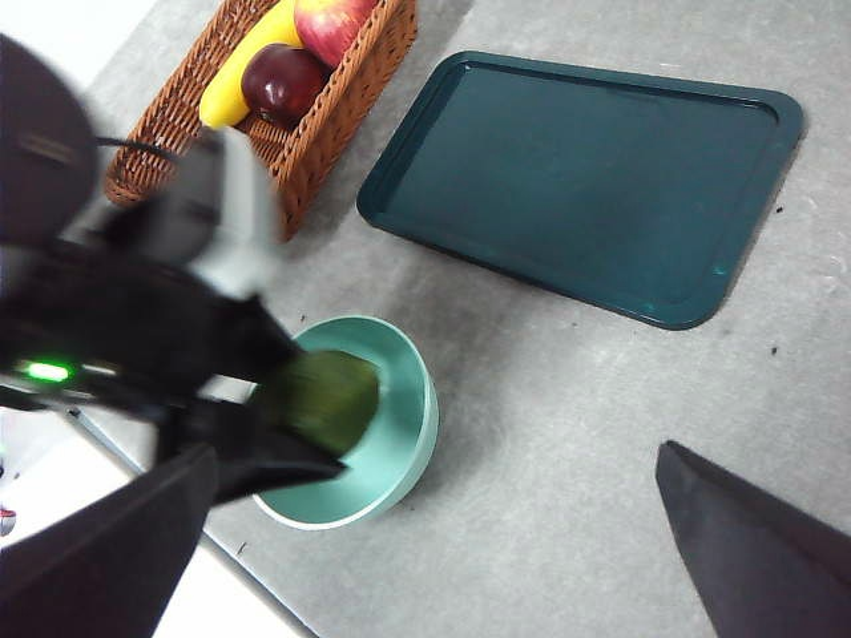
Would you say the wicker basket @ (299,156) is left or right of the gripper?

Left for the wicker basket @ (299,156).

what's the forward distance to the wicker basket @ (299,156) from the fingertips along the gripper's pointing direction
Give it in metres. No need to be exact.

0.33 m along the approach axis.

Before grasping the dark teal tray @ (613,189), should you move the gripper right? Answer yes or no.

yes

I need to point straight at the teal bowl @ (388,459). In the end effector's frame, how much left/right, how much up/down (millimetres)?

The in-plane displacement from the gripper axis to the teal bowl @ (388,459) amounts to 28 mm to the left and 133 mm down.

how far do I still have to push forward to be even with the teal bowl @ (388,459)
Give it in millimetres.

193 mm.

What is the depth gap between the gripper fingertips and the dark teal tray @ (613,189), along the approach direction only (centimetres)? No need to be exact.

The dark teal tray @ (613,189) is 28 cm ahead.

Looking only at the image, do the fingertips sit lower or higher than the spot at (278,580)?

In the image, the fingertips appear higher than the spot at (278,580).

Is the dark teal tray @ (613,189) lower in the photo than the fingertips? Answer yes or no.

No.

